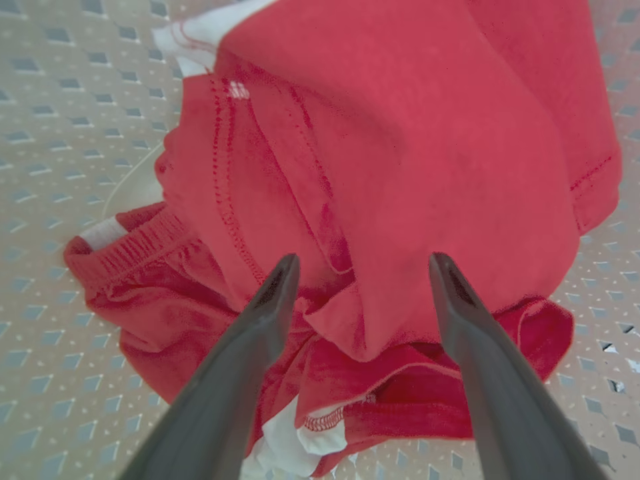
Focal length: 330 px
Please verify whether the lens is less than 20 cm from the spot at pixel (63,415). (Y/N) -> Y
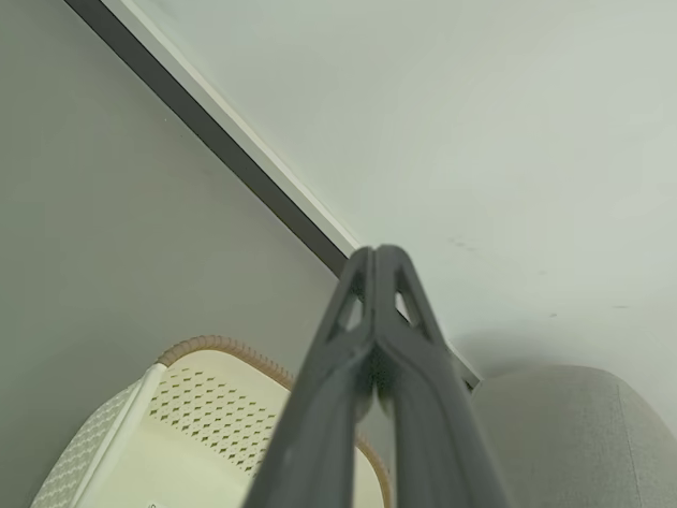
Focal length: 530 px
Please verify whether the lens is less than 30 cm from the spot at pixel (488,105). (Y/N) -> N
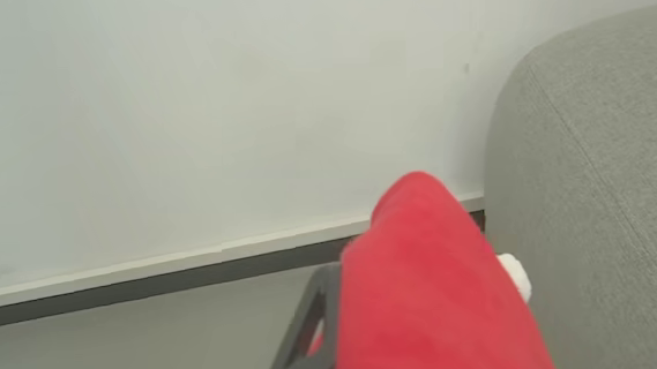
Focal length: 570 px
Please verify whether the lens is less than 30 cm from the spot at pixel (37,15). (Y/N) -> N
